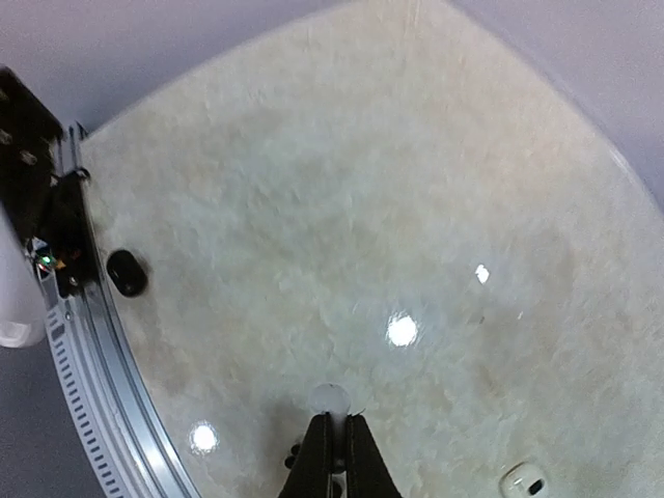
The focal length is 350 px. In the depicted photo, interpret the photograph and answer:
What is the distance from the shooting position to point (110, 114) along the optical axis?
1.700 ft

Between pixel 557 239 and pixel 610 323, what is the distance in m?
0.125

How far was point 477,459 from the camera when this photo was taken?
29.4 centimetres

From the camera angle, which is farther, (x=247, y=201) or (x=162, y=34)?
(x=162, y=34)

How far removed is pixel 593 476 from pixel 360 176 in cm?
45.7

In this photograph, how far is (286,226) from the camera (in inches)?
15.47

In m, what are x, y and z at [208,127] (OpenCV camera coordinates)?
(-0.175, -0.168, 0.453)

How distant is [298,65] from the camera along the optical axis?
48.3 cm

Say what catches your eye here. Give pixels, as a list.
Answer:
- white bud (330,398)

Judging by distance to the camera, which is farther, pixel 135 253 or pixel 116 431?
pixel 135 253

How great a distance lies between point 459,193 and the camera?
394 mm

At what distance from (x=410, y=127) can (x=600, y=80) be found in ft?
1.063

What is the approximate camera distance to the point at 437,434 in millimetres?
308

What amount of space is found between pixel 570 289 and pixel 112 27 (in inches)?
28.39

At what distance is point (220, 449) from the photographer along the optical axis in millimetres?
313

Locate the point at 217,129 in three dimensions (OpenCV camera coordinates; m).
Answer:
(-0.159, -0.162, 0.450)

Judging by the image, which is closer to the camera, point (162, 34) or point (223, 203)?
point (223, 203)

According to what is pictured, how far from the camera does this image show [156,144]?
452 millimetres
